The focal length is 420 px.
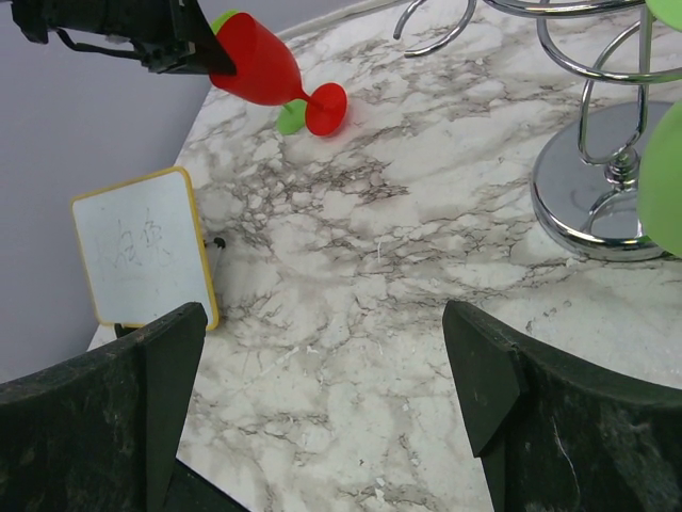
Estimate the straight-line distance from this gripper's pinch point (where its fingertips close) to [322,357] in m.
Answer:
0.322

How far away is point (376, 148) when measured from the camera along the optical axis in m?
0.538

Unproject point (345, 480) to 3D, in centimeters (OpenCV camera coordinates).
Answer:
(0.3, 20.8, 38.9)

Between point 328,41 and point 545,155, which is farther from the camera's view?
point 328,41

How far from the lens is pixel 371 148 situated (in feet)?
1.784

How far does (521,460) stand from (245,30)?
488 mm

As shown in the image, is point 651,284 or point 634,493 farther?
point 651,284

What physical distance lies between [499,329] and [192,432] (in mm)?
509

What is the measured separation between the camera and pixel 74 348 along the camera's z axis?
0.767m

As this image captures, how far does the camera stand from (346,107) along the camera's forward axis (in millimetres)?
603

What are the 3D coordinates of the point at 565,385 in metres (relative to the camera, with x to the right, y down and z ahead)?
(0.040, 0.023, 0.074)

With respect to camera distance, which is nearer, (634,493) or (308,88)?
(634,493)

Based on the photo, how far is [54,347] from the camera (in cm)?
73.1

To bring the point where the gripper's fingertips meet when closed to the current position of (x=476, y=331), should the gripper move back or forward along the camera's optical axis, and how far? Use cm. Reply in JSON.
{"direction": "back", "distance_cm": 3.4}

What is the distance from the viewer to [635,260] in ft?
1.079

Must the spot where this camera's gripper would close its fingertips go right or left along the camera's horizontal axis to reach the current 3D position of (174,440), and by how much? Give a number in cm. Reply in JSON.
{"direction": "left", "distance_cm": 4.2}

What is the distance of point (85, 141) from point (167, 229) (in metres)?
0.346

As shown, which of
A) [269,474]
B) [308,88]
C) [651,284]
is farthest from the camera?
[308,88]

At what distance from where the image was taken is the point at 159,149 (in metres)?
0.845

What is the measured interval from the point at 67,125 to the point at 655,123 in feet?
2.727

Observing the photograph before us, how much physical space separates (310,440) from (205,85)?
2.586ft

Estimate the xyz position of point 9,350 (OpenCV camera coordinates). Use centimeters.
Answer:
(-54.9, 15.2, 68.2)

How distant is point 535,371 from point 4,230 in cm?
81.9

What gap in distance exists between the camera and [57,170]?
0.709 m

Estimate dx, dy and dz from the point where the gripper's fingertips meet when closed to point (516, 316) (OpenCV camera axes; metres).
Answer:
(0.157, 0.032, 0.214)

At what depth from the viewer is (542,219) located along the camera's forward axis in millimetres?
375

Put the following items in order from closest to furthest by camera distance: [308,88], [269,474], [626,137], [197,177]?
[626,137] < [269,474] < [308,88] < [197,177]
